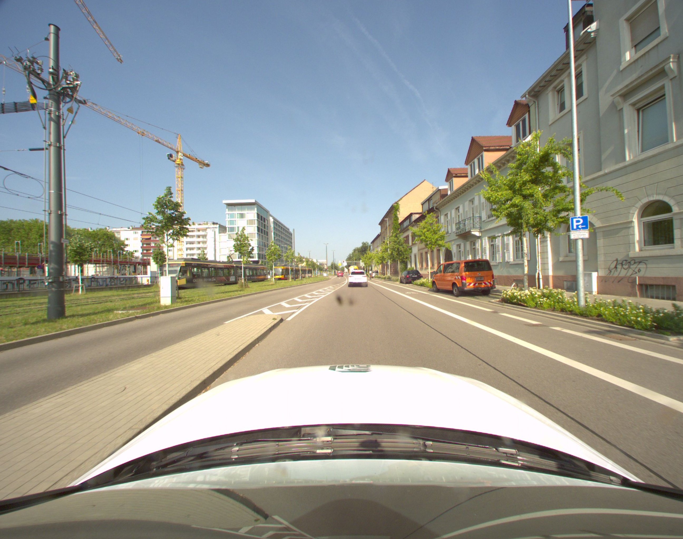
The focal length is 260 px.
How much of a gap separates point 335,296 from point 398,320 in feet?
28.1

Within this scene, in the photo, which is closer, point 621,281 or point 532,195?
point 532,195

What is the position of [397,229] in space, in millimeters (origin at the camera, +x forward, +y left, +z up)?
(51515, -10244, 7664)

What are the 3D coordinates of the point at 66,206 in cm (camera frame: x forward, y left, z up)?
(867, 949, 205)

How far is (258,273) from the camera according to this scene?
160 ft

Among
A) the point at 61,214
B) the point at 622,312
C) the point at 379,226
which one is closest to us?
the point at 622,312

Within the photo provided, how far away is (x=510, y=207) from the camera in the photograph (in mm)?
9587

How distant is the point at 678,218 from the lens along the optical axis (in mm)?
8384

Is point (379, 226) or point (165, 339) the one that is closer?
point (165, 339)

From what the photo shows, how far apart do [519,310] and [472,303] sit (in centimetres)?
274

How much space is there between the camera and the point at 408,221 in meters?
42.7

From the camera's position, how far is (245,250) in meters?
23.2

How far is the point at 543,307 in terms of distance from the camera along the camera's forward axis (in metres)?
8.70

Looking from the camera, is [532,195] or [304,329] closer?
[304,329]

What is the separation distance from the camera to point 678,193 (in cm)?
836

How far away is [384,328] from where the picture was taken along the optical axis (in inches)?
265

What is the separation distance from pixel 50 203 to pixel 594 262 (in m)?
21.0

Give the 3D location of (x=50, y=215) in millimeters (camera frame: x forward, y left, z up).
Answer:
(8249, 9557, 1656)

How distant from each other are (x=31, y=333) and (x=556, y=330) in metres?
13.2

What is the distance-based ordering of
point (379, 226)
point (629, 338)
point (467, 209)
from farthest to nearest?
point (379, 226), point (467, 209), point (629, 338)

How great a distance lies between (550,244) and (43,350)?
1939cm

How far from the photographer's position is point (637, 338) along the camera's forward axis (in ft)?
17.9

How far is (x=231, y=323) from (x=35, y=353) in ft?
12.5
